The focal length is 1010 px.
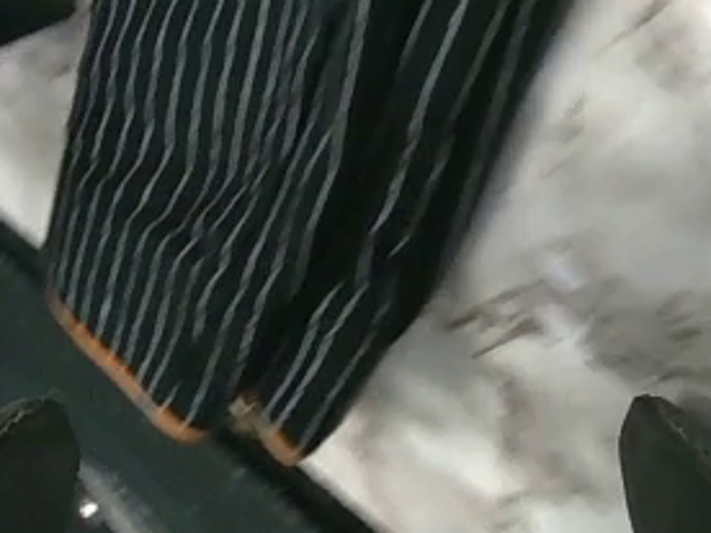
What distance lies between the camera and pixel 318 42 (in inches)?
5.91

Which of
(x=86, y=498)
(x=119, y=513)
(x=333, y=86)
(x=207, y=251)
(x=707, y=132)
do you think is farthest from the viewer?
(x=86, y=498)

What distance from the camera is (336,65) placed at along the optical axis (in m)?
0.148

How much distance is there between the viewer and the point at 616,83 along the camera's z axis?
13.6 centimetres

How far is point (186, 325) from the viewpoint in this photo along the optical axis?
0.585ft

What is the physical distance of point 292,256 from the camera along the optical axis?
0.542 feet

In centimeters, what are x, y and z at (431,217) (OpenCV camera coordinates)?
(1.2, -0.8, 15.7)

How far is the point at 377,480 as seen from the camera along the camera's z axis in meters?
0.218

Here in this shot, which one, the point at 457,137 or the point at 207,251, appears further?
the point at 207,251

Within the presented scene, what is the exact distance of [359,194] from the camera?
158mm

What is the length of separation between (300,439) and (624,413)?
57 millimetres

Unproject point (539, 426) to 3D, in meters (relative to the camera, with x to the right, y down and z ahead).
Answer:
(0.031, 0.027, 0.171)

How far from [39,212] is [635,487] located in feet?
0.760

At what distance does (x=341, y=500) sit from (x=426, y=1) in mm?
135

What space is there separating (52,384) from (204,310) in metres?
0.215

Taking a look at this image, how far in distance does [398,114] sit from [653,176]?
3.8cm

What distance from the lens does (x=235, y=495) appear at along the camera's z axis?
28.1cm

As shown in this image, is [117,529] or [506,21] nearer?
[506,21]

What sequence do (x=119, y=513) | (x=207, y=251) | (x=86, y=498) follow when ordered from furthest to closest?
(x=86, y=498)
(x=119, y=513)
(x=207, y=251)

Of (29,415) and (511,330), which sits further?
(511,330)

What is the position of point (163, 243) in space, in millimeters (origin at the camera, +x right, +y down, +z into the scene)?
(-34, -4, 182)

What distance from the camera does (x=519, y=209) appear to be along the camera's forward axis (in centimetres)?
15.9
